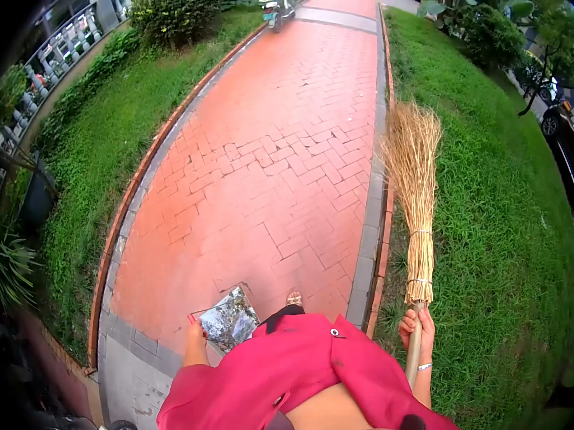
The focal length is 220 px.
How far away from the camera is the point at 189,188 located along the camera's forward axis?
1.549 metres

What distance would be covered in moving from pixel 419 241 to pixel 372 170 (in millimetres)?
1238

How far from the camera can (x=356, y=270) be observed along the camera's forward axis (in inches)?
52.40

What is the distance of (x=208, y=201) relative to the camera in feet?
4.996

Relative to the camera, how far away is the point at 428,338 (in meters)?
0.336

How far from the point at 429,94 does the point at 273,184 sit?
194.4cm

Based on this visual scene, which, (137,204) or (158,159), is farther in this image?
(158,159)

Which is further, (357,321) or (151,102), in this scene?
(151,102)

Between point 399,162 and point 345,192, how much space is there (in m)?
0.821

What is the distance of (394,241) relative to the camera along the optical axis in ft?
4.400

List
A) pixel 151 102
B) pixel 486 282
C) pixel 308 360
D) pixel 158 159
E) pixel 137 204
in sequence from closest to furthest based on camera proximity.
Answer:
pixel 308 360 < pixel 486 282 < pixel 137 204 < pixel 158 159 < pixel 151 102

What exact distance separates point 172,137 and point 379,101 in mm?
2053

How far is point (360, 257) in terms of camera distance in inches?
53.84

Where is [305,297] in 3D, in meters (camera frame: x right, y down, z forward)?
(0.106, 0.494, 1.264)

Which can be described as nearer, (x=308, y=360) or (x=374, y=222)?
(x=308, y=360)

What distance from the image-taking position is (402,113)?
80.8 centimetres

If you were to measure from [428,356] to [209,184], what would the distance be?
1605mm

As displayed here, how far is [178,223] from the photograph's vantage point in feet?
4.752

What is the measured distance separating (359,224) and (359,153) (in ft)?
2.018

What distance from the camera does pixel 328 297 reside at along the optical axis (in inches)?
50.06

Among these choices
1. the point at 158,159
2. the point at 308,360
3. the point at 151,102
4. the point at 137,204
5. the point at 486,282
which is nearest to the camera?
the point at 308,360

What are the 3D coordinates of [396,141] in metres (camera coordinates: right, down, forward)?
(0.439, -0.301, 0.785)

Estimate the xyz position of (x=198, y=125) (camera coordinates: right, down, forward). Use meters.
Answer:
(-0.819, -0.805, 1.773)
